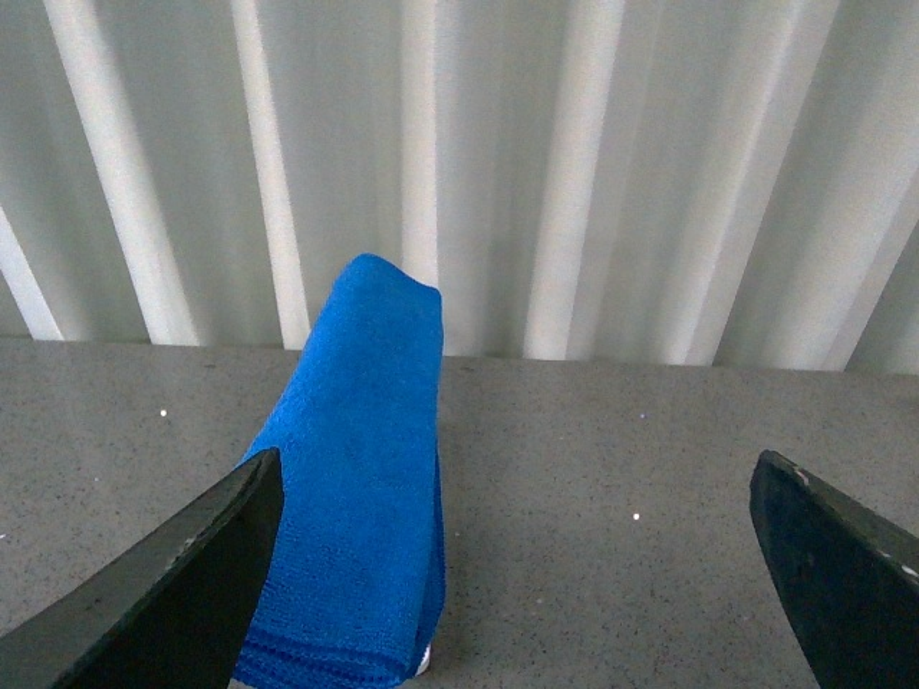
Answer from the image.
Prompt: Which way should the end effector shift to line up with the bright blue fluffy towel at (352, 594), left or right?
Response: Left, no doubt.

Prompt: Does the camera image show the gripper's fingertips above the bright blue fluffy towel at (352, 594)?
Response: Yes.

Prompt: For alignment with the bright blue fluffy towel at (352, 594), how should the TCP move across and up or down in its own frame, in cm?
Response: Shift 5.6 centimetres to the left and 14.9 centimetres down.

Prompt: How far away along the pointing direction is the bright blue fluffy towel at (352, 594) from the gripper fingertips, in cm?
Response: 8.8 centimetres more.

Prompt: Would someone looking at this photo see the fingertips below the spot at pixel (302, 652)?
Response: No.

